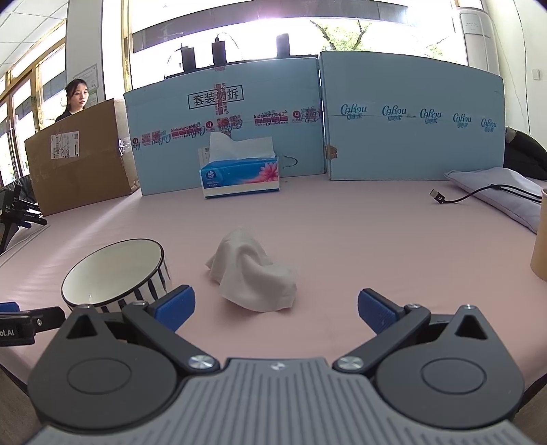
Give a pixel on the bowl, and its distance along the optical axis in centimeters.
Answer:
(116,271), 22.7 centimeters

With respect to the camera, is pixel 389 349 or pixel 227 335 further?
pixel 227 335

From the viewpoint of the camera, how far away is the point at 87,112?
503 mm

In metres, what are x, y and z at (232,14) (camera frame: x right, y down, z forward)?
(-0.456, -2.264, 1.980)

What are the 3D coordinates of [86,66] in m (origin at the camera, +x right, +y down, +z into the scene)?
(-1.588, -1.349, 1.355)

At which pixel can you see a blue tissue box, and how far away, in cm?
(239, 176), 47.5 cm

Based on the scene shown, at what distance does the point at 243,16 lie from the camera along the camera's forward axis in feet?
6.586

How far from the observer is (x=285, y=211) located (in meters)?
0.400

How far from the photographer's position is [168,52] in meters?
1.917

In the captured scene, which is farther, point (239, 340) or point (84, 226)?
point (84, 226)

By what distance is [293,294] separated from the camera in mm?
207

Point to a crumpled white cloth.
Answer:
(254, 275)

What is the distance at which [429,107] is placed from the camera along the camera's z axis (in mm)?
417

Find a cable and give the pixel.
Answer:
(437, 196)

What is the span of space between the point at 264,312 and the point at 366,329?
85 millimetres

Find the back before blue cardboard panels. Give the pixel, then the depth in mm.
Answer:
(410, 116), 434 mm

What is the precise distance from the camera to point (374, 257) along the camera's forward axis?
261mm

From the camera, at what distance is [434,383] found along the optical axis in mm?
43

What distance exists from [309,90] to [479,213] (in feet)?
1.374

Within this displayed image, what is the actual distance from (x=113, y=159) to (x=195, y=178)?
0.257 metres

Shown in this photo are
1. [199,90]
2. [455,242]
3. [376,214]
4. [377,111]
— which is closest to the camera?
[455,242]

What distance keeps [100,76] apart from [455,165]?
92.03 inches
